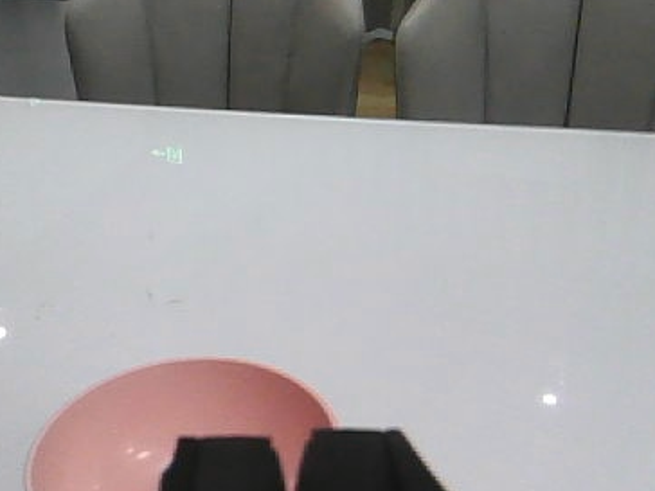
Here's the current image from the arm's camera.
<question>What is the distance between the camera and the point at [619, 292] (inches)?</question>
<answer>24.2 inches</answer>
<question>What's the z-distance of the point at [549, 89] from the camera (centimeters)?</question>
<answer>130.3 centimeters</answer>
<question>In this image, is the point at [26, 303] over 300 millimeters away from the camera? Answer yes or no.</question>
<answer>yes</answer>
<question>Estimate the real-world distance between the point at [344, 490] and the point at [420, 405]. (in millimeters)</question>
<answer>407 millimeters</answer>
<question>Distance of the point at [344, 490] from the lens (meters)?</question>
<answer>0.100 meters</answer>
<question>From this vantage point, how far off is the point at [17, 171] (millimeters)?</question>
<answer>813 millimeters</answer>
